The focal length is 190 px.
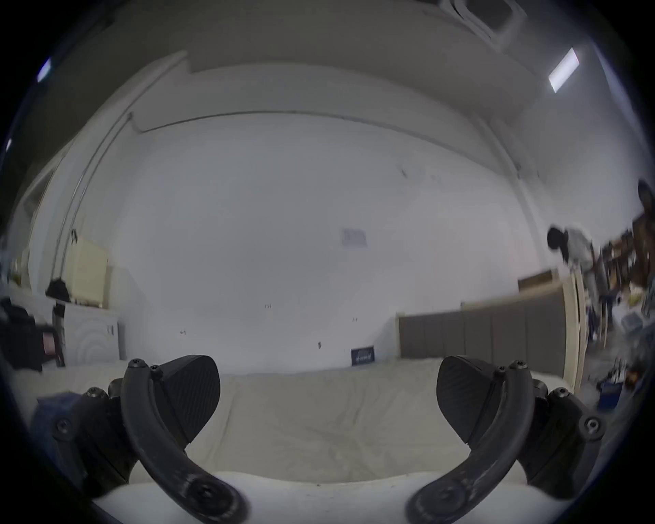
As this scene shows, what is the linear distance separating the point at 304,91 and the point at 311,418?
9.987ft

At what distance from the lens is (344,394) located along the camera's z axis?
2.557 feet

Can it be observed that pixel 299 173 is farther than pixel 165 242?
Yes

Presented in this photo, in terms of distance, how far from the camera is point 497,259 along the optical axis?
206.1 centimetres

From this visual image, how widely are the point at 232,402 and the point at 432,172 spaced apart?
3.043 metres

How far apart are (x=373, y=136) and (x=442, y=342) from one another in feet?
8.073

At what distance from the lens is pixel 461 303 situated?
1.655 m

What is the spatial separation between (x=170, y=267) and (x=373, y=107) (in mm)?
3032

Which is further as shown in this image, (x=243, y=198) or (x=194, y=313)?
(x=243, y=198)

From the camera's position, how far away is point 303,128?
6.336ft

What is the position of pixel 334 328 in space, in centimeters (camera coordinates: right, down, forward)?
(5.0, 46.7, 131.8)

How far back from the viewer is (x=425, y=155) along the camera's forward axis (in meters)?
2.345

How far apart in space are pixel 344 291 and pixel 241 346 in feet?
2.734

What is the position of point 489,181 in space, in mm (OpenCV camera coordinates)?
(3266, -1629, 2788)

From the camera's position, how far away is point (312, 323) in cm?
129.7

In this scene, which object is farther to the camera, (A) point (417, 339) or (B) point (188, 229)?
(B) point (188, 229)

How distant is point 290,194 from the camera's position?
1.590m

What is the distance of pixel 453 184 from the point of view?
7.509 ft

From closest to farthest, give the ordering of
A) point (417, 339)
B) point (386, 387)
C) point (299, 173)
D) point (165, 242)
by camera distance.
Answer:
point (386, 387) → point (417, 339) → point (165, 242) → point (299, 173)

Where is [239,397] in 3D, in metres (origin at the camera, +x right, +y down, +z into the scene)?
(-0.387, 0.600, 0.667)

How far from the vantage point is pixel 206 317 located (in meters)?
1.136

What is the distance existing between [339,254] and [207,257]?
1019mm

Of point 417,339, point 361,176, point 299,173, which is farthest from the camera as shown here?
point 361,176
